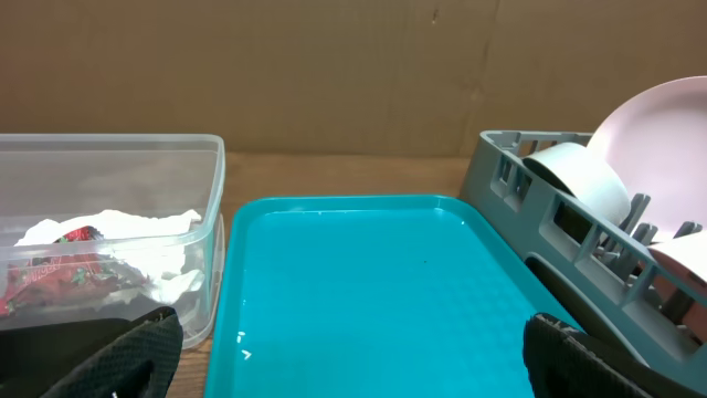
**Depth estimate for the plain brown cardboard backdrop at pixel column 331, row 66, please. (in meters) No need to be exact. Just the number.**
0.55

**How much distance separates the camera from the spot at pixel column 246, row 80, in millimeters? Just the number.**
545

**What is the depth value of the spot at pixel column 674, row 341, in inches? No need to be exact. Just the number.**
10

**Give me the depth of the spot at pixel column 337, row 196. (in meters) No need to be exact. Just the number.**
0.46

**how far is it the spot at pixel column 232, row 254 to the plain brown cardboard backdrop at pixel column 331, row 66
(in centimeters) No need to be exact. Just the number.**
34

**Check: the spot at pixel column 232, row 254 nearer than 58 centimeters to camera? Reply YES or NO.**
YES.

